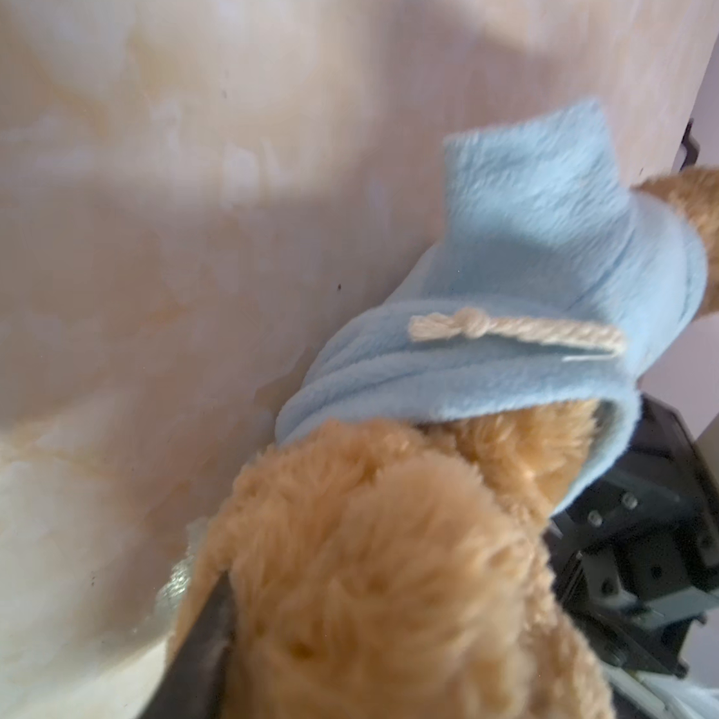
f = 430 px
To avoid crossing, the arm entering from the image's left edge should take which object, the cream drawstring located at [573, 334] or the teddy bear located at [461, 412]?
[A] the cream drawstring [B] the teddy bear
[B] the teddy bear

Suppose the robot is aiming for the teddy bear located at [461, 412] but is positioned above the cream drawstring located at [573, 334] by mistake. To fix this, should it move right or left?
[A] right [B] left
[B] left

